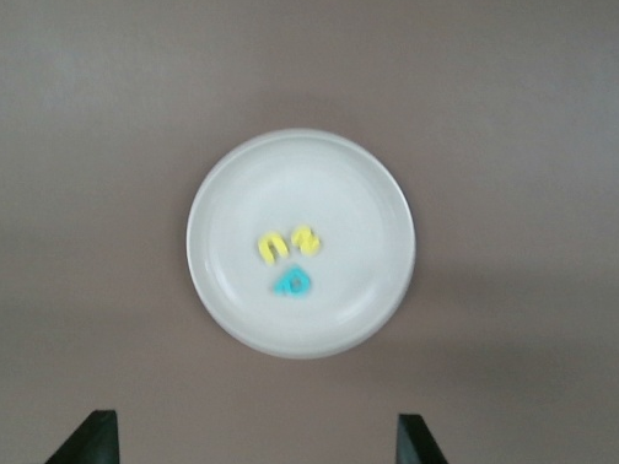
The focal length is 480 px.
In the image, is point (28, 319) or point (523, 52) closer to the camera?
point (523, 52)

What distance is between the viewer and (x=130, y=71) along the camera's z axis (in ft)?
1.357

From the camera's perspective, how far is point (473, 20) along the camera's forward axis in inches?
16.19

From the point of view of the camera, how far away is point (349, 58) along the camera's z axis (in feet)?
1.359

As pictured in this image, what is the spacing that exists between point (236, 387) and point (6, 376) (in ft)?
0.756

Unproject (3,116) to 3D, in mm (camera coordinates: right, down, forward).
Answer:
(-275, -104, 417)

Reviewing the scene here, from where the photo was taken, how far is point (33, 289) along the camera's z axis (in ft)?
1.447

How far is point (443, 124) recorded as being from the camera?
0.423 m

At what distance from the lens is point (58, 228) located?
17.05 inches

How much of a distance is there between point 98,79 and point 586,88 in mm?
424

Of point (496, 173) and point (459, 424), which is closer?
point (496, 173)

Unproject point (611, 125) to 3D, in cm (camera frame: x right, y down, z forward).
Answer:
(26.3, -9.3, 42.5)

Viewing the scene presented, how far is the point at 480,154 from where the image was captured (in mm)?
427

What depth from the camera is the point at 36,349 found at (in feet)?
1.478

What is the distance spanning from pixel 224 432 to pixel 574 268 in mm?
370

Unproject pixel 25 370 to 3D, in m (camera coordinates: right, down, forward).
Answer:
(-0.282, 0.137, 0.454)

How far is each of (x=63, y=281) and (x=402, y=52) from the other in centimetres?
37.3

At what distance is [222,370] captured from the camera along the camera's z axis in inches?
17.90

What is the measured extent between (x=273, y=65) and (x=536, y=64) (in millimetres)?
225

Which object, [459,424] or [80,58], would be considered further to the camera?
[459,424]

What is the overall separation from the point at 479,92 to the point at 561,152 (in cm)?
9.1
